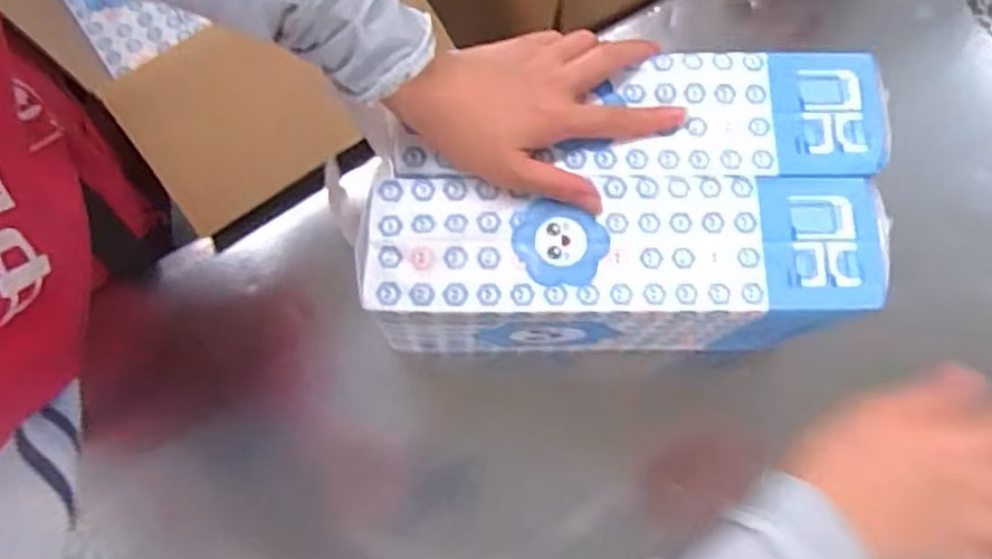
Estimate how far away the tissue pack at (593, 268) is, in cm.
53.8
